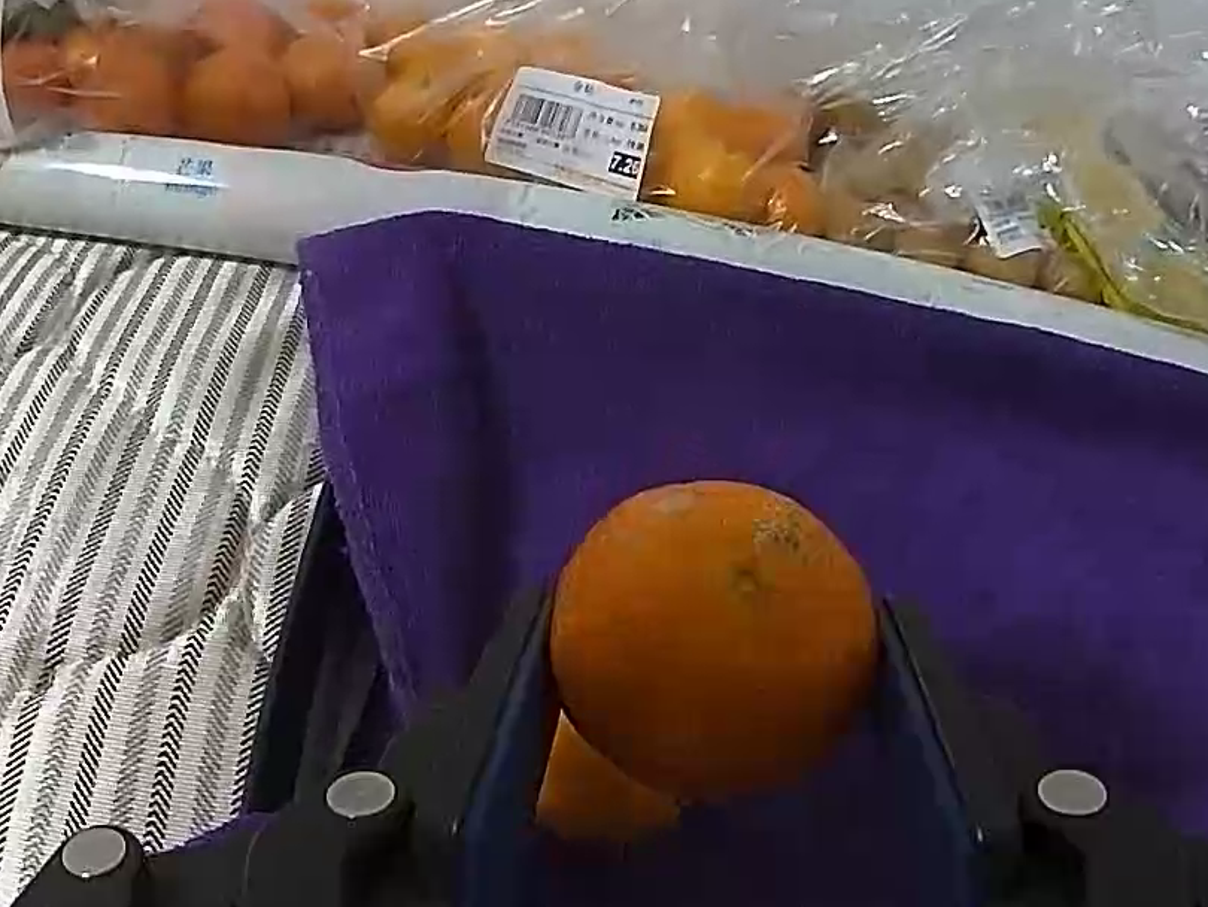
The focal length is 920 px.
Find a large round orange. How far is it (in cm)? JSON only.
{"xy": [712, 636], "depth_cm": 10.3}
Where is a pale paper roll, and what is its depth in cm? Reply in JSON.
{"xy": [130, 179], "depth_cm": 22.1}
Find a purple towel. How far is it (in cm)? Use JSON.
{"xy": [965, 454], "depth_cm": 25.4}
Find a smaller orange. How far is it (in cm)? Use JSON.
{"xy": [598, 794], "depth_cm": 13.5}
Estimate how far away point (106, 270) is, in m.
0.23
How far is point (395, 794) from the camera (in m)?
0.08
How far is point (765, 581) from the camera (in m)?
0.11
